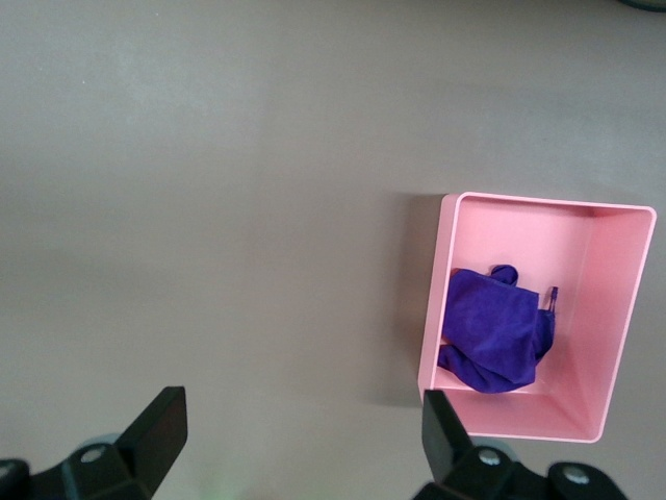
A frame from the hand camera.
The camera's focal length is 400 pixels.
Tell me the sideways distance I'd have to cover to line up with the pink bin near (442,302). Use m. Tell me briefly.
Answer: Approximately 0.152m right.
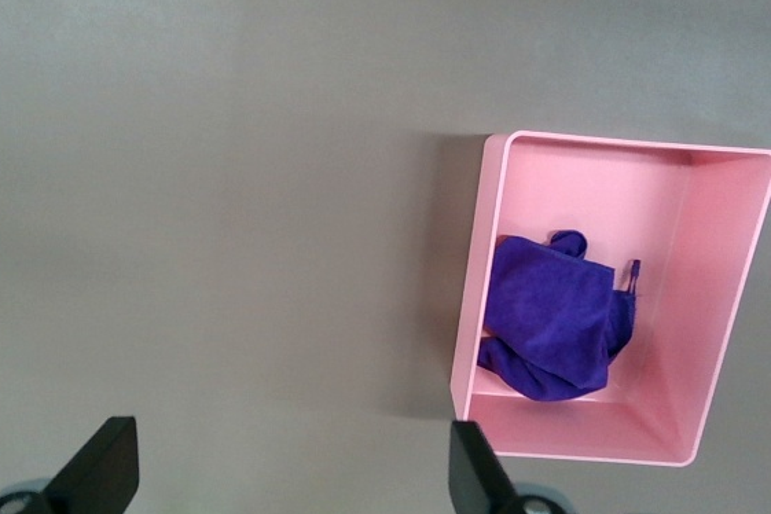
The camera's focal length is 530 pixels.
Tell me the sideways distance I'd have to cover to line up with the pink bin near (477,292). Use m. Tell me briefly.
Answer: Approximately 0.157m right.
